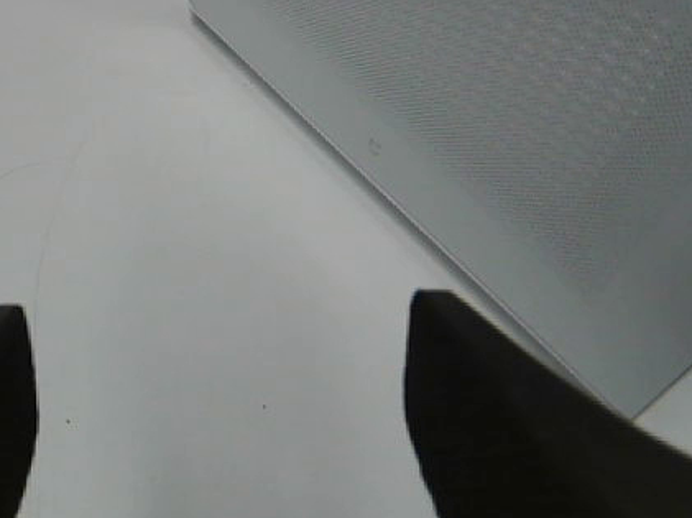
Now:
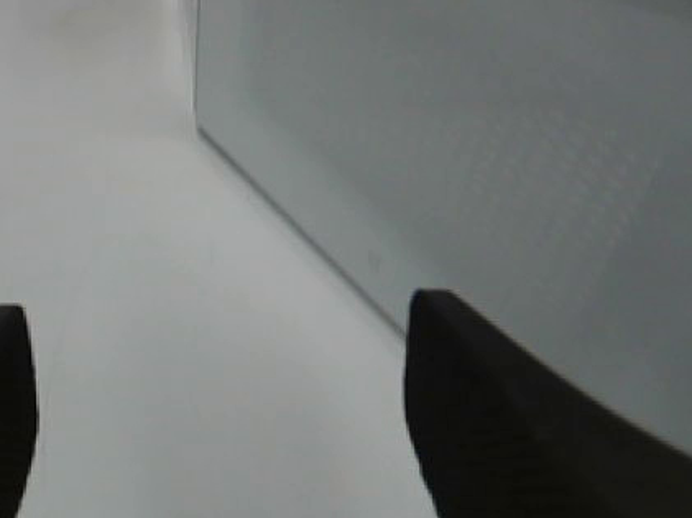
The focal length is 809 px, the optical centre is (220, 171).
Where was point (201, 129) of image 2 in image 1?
[196, 15]
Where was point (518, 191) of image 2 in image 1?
[530, 77]
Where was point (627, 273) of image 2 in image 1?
[640, 160]
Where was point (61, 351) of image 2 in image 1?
[55, 244]
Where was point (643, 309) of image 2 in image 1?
[655, 198]
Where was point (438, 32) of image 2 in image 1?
out of view
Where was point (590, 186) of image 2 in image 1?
[608, 69]
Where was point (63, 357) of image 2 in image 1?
[57, 251]
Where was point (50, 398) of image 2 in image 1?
[44, 291]
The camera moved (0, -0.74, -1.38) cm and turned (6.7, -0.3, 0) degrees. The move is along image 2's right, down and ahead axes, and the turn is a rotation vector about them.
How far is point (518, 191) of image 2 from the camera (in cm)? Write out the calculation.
Match in image 1: (530, 77)
Lens distortion: small
Without the rotation = (530, 77) rotated by (-6.7, 0.3, 0) degrees = (533, 172)
Shift in y = 172 - 191 = -19 px
Pixels from centre = 172 - 171 = 1 px
Depth = (focal length · move down - pixels from centre · move ahead) / shift = (809 · (-0.74) - 1 · (-1.38)) / (-19) = (-598.66 - (-1.38)) / (-19) = -597.28 / (-19) = 31.4 cm
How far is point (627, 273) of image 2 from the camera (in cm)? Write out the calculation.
Match in image 1: (640, 160)
Lens distortion: small
Without the rotation = (640, 160) rotated by (-6.7, 0.3, 0) degrees = (648, 255)
Shift in x = 648 - 627 = 21 px
Pixels from centre = 648 - 220 = 428 px
Depth = (focal length · move right - pixels from centre · move ahead) / shift = (809 · 0 - 428 · (-1.38)) / 21 = (0 - (-590.64)) / 21 = 590.64 / 21 = 28.1 cm
